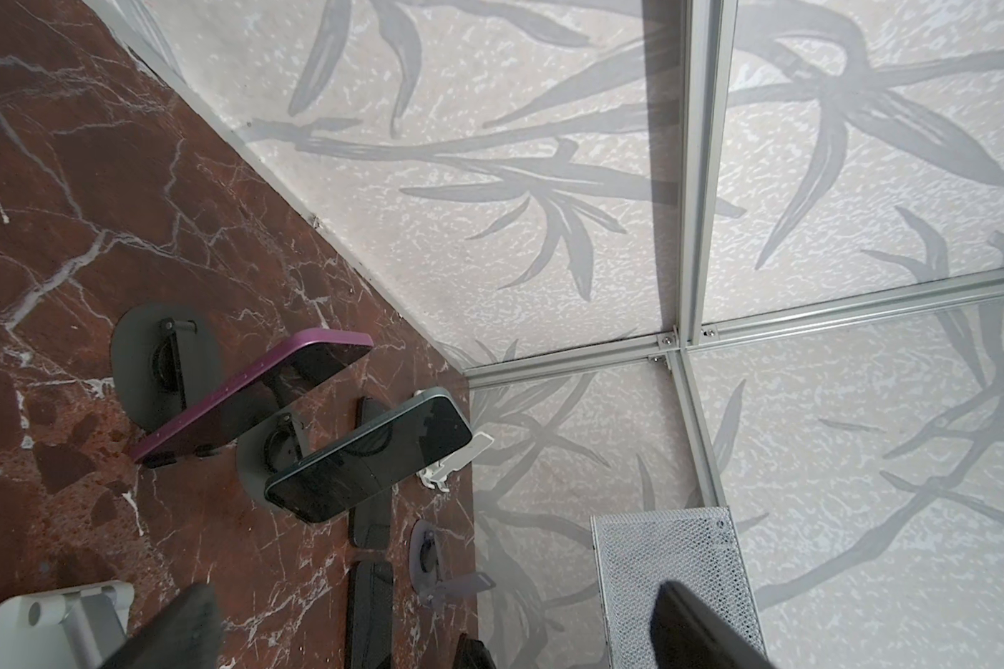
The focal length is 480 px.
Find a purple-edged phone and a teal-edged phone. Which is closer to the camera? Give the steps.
Purple-edged phone: at (257, 391), depth ≈ 26.7 cm
Teal-edged phone: at (369, 453), depth ≈ 34.5 cm
Compare the depths: 26.7 < 34.5
Answer: purple-edged phone
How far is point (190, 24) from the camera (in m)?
0.37
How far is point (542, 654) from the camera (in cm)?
74.1
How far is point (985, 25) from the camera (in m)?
0.38
